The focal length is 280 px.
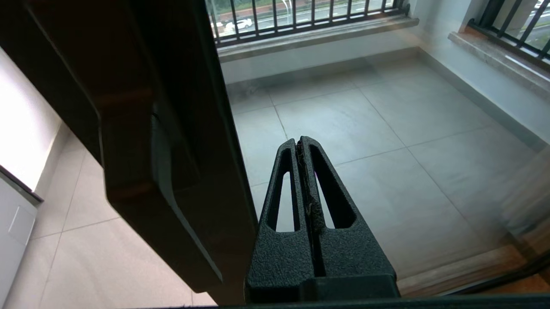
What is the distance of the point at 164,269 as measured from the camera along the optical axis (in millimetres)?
1089

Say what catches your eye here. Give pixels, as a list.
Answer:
- stile [189,107]
